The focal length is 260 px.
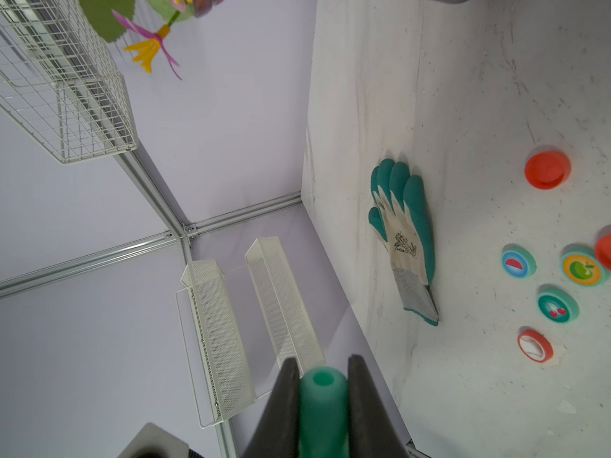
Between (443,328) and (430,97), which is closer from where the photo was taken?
(430,97)

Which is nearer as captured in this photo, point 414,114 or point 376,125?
point 414,114

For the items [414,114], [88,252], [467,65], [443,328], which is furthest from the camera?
[88,252]

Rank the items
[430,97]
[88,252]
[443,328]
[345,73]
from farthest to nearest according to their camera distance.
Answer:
1. [88,252]
2. [345,73]
3. [443,328]
4. [430,97]

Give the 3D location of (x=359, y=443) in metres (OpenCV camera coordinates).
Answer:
(0.014, 0.049, 0.064)

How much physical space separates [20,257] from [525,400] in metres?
1.001

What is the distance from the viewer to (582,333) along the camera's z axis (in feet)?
0.633

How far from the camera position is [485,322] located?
0.933ft

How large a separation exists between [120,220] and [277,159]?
42.8cm

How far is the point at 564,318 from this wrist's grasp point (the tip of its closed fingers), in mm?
227

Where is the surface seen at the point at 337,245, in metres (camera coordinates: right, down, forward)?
(0.088, 0.040, 0.678)

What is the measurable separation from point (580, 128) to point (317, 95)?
1.434 ft

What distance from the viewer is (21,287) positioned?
717 mm

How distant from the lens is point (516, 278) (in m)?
0.232

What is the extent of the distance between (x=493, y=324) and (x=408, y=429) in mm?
480

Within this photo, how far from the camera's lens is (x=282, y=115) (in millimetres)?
610

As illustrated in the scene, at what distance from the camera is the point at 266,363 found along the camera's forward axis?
68.2 cm

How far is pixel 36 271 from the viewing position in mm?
722

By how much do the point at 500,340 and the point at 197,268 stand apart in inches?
23.55

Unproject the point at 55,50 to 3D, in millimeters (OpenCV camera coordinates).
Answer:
(-324, -217, 351)

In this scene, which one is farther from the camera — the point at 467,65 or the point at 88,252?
the point at 88,252

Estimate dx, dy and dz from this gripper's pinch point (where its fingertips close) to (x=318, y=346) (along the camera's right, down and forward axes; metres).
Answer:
(0.026, 0.204, 0.502)

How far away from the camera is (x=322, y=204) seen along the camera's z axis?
2.284 feet

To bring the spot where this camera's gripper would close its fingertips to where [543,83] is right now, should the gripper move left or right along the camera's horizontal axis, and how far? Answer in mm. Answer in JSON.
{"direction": "right", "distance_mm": 163}

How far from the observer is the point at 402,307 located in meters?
0.454

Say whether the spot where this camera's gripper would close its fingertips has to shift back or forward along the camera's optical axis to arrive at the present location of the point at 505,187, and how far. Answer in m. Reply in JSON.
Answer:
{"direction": "forward", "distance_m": 0.120}

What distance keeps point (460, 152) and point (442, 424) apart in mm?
450
